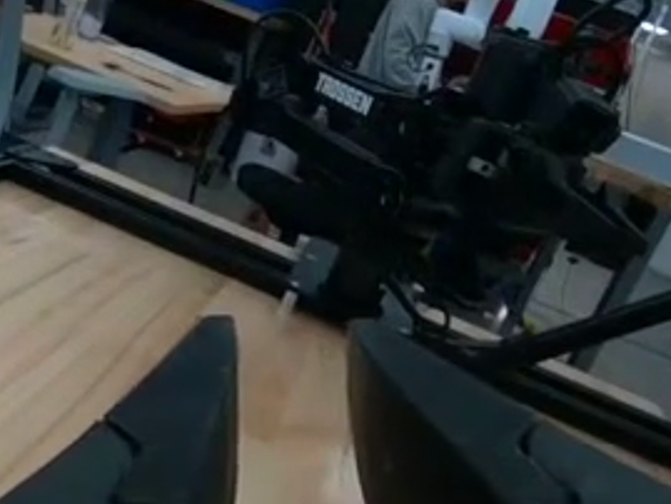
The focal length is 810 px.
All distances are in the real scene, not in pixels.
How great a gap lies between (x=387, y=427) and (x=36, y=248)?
0.62 metres

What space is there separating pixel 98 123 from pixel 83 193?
1.69 meters

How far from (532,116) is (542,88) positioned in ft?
0.08

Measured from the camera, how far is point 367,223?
767mm

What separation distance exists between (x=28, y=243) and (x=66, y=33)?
1608mm

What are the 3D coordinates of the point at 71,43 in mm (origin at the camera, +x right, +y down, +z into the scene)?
(-711, -561, 2077)

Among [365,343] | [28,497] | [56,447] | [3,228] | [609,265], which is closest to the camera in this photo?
[28,497]

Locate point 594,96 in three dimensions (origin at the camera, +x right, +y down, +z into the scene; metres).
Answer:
(0.196, -0.121, 0.649)

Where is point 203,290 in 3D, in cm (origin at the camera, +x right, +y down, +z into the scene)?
(-12.1, 3.4, 72.3)

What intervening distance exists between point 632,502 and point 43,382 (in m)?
0.46

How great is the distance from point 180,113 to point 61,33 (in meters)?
0.42

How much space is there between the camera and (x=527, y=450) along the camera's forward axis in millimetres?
73

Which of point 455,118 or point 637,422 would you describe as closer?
point 455,118

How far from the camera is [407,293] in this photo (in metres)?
0.82

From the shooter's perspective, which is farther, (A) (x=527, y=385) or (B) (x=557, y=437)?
(A) (x=527, y=385)

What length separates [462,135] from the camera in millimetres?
605

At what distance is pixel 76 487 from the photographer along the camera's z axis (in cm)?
6.1

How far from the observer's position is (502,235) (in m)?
0.64

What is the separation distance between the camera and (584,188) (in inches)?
25.09

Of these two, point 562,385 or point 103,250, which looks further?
point 562,385

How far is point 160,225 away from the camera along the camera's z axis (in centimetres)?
79.7

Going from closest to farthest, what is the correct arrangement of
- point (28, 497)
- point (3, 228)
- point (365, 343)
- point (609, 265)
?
point (28, 497), point (365, 343), point (609, 265), point (3, 228)

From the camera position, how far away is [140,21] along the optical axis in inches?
160.04
